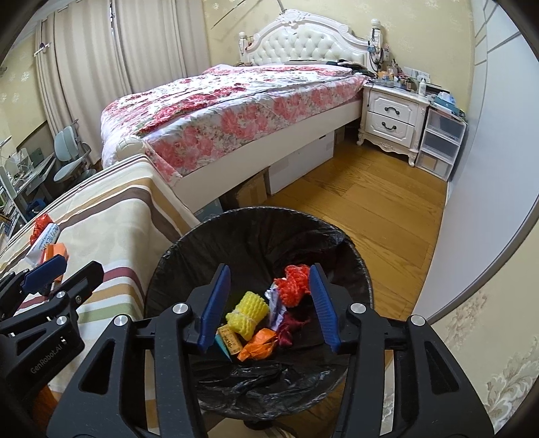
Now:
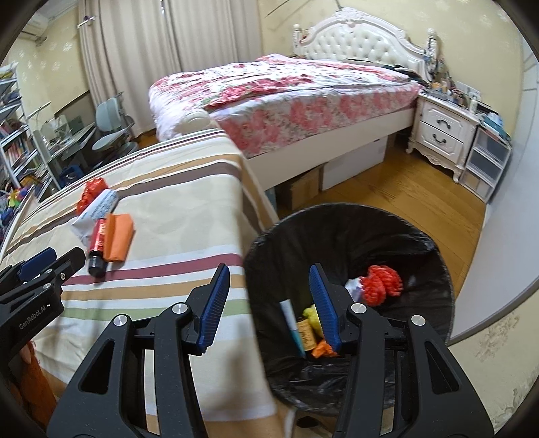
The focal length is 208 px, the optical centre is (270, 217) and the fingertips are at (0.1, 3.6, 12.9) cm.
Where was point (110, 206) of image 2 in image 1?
[53, 237]
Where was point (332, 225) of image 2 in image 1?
[240, 230]
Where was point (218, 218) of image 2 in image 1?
[117, 238]
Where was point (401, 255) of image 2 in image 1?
[313, 252]
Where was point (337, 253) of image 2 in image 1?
[253, 258]
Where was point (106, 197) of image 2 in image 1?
[49, 230]
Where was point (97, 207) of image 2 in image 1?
[43, 239]
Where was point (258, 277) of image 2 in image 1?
[167, 287]
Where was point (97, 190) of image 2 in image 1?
[43, 225]
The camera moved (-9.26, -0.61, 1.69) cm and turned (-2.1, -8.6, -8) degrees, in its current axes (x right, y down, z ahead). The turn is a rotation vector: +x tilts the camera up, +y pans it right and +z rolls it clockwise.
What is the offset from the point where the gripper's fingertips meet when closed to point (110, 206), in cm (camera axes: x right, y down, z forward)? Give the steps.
In image 1: (53, 237)
Lens distortion: too large to triangulate
Depth by eye ≈ 21.5 cm
Right of the camera ≈ -21.1 cm
Down from the camera ≈ -1.5 cm
Offset = (right, down, depth) - fingertips = (-21.1, -1.5, 21.5) - (0.1, 3.6, 12.9) = (-21.2, -5.1, 8.6) cm
Between the fingers? no
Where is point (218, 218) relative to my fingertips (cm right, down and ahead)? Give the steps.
In image 1: (117, 238)
Lens distortion: too large to triangulate
Depth by eye ≈ 19.5 cm
Right of the camera = (x - centre x) * depth / focal length = (218 - 270) * 19.5 / 208 = -4.9 cm
Down from the camera = (y - centre y) * depth / focal length = (218 - 217) * 19.5 / 208 = 0.1 cm
Offset = (right, down, depth) - fingertips = (-4.9, 0.1, 19.5) - (0.1, 3.6, 12.9) = (-5.0, -3.5, 6.6) cm
Between the fingers? no
